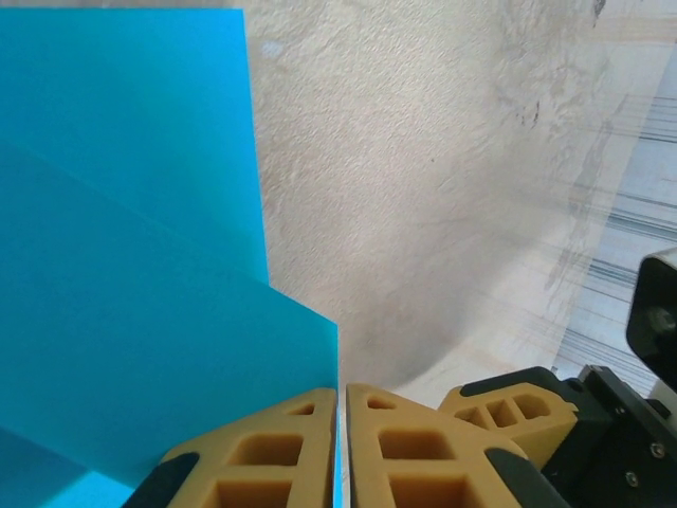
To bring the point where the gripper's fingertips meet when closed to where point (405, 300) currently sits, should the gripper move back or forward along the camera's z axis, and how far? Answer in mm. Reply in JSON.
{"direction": "forward", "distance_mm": 67}

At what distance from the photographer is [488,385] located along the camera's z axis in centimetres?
15.8

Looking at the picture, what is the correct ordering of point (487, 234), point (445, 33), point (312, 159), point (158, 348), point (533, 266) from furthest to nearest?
point (533, 266) → point (487, 234) → point (445, 33) → point (312, 159) → point (158, 348)

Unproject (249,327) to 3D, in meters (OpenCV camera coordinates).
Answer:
(-0.015, 0.013, 0.073)

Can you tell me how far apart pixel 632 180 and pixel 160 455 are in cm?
61.2

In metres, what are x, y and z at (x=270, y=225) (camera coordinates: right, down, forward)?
(-0.015, -0.006, 0.095)

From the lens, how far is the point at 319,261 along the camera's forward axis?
113mm

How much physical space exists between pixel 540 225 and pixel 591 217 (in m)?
0.192

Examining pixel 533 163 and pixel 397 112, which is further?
pixel 533 163

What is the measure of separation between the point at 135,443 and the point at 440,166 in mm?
122

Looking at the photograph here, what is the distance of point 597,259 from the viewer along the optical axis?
1.831 ft

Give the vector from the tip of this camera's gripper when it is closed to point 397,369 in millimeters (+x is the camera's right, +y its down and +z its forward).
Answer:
(26, 17, 83)

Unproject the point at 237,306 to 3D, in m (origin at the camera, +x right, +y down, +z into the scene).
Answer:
(-0.016, 0.009, 0.070)

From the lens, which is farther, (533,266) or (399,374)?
(533,266)

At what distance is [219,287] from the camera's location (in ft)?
0.222

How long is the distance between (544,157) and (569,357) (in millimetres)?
499

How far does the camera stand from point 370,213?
12.3cm

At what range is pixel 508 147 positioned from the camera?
0.609 ft

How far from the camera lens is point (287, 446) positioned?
72mm

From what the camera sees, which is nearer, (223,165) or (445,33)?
(223,165)

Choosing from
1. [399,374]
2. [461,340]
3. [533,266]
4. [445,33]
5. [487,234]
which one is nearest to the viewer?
[445,33]

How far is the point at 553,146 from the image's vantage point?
236 mm

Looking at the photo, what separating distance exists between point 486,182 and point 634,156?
1.484ft

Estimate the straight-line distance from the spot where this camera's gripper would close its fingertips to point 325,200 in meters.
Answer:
0.049

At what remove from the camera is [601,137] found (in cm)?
32.3

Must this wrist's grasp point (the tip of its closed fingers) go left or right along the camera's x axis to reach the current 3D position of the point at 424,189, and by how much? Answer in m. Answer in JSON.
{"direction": "right", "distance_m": 0.030}

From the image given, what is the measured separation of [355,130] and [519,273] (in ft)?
0.702
